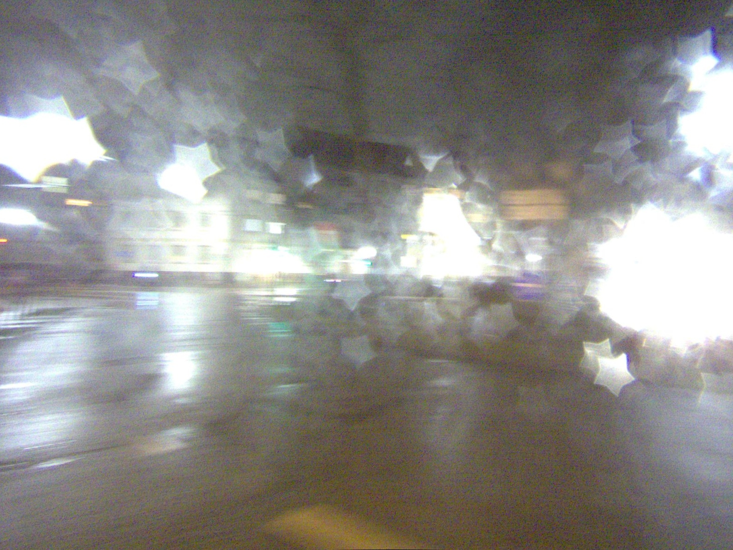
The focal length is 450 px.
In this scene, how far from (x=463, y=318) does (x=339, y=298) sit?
205 inches

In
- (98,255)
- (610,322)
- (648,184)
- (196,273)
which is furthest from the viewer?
(98,255)

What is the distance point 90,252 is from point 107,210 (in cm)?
511

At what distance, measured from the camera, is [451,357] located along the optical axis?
857 cm

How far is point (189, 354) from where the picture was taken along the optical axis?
26.2ft

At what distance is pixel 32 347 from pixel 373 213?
8780 millimetres

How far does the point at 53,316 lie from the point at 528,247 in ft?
185

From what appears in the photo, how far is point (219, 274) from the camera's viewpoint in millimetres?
43480

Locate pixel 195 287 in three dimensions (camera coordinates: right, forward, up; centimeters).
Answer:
(-1621, 4419, -119)

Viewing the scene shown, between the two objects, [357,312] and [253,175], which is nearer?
[357,312]

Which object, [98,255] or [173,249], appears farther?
[98,255]

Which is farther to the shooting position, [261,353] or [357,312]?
[357,312]

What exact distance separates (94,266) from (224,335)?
2041 inches

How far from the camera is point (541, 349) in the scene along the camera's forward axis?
26.0 feet

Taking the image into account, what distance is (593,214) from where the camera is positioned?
930cm

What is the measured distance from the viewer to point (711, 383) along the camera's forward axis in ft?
20.5

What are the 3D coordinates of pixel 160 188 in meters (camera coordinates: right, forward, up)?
(-19.77, 44.87, 8.01)

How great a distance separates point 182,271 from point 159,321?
3402cm

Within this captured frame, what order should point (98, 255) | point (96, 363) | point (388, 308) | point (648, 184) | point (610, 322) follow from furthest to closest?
point (98, 255)
point (388, 308)
point (648, 184)
point (610, 322)
point (96, 363)

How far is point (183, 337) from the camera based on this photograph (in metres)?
9.78

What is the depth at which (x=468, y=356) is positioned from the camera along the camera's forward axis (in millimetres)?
8430

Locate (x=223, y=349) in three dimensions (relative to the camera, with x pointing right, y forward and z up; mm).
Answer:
(-2633, 8521, -1318)

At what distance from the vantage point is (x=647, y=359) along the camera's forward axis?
6.82 metres
